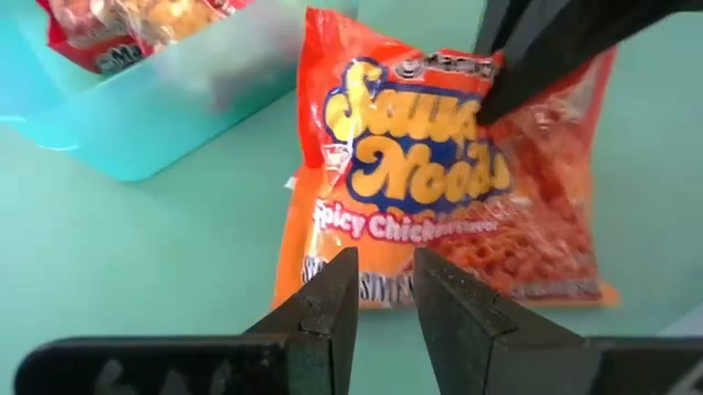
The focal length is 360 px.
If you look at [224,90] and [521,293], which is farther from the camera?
[224,90]

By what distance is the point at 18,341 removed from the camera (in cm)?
15.6

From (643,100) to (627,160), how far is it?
0.047 meters

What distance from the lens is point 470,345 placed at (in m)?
0.066

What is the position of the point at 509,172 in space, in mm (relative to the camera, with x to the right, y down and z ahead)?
(58, -11, 134)

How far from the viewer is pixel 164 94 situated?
0.525ft

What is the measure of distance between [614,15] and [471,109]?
1.95 inches

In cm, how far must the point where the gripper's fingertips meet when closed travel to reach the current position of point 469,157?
4.8

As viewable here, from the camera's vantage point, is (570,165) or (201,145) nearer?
(570,165)

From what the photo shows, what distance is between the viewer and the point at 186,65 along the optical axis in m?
0.156

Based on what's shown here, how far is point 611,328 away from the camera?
156mm

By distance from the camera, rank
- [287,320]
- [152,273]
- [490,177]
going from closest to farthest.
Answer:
[287,320] < [490,177] < [152,273]

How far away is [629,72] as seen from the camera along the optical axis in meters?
0.217

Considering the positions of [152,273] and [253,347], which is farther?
[152,273]

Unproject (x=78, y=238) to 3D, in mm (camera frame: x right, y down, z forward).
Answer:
(-139, 19, 177)

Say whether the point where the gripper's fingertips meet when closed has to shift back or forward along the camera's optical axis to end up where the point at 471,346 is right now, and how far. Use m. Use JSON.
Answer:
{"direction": "back", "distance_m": 0.044}

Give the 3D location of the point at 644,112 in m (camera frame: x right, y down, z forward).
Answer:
(0.169, -0.052, 0.205)

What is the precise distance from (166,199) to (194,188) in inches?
0.60

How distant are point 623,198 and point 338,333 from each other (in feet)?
0.609

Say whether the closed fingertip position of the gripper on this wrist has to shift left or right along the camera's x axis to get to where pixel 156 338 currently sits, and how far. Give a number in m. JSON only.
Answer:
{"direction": "left", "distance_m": 0.031}

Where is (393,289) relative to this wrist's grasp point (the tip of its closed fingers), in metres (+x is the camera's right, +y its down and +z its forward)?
(0.004, 0.013, 0.021)

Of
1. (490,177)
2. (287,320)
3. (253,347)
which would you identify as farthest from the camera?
(490,177)

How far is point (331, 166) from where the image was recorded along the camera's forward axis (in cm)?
12.6

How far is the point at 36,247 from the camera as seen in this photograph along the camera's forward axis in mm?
175

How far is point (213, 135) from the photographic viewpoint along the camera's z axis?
0.652 ft

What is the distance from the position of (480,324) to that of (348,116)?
0.260ft

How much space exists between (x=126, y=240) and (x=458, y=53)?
0.173 m
